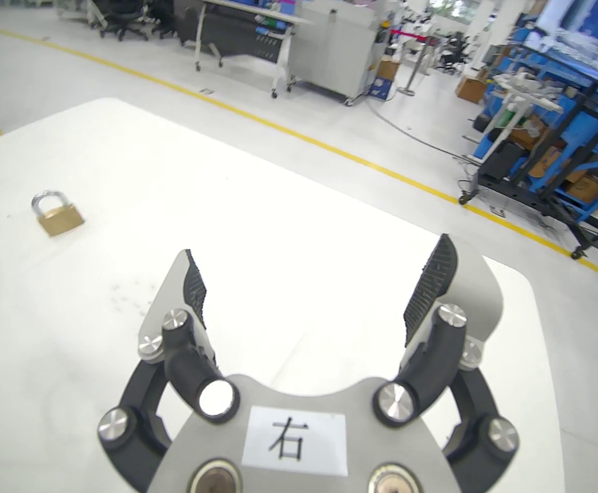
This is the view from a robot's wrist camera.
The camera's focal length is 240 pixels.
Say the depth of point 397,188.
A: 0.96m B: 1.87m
B
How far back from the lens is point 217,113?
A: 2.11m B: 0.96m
A
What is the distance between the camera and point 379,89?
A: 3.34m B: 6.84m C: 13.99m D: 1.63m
A
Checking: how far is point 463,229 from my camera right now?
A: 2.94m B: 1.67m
B
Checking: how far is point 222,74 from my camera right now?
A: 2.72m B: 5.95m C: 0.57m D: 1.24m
A
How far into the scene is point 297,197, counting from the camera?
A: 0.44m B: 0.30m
A
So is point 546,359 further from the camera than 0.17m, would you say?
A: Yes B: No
A
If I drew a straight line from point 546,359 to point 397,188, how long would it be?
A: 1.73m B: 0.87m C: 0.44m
A
